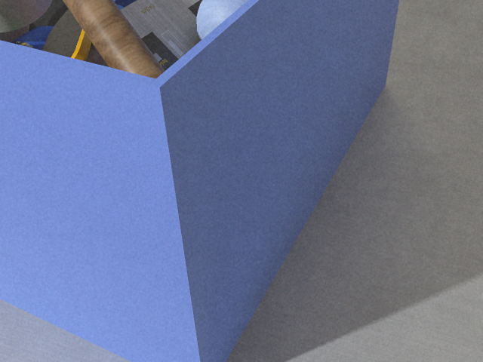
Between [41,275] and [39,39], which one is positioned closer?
[41,275]

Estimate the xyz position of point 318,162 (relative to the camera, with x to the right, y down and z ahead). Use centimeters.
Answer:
(6.0, -1.4, 42.9)

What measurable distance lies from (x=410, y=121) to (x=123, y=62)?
340 mm

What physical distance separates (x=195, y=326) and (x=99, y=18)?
0.18m

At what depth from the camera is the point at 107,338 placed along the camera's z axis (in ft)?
1.16

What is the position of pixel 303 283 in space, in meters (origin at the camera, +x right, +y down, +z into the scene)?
(0.045, 0.075, 0.402)

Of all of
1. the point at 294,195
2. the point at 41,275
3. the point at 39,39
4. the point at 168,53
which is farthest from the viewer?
the point at 39,39

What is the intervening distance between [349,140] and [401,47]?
219 millimetres

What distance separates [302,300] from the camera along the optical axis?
391mm

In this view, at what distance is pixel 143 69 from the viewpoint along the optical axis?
11.83 inches

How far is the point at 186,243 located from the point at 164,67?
153 millimetres

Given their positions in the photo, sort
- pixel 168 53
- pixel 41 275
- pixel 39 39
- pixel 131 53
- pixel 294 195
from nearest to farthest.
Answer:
pixel 131 53 → pixel 41 275 → pixel 168 53 → pixel 294 195 → pixel 39 39

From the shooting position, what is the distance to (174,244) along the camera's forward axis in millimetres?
251

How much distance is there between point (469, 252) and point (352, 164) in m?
0.13

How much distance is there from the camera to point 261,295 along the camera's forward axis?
388 millimetres

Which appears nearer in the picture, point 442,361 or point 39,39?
point 442,361

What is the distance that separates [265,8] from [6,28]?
1.151ft

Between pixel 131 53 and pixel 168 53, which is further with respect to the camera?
pixel 168 53

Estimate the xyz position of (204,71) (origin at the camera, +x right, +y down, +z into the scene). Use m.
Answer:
(-0.015, -0.044, 0.221)

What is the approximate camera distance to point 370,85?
0.53 meters

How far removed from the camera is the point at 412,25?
2.336 ft

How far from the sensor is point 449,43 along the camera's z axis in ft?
2.21

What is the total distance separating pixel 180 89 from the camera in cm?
20.8
